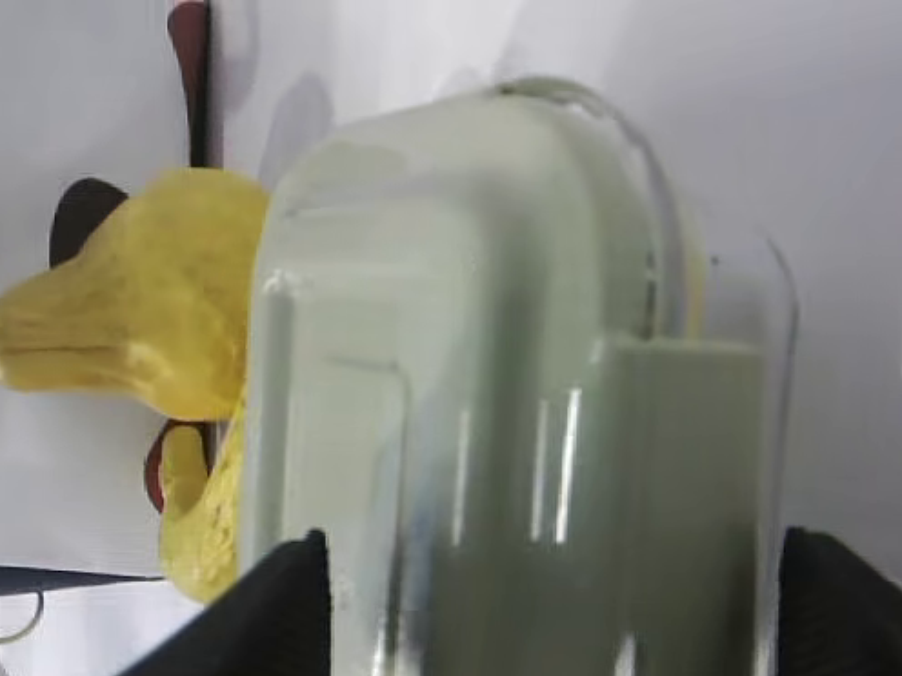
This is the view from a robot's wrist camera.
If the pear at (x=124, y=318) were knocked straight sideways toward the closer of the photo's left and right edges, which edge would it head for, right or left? left
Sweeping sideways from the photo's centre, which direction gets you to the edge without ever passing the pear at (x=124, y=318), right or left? right
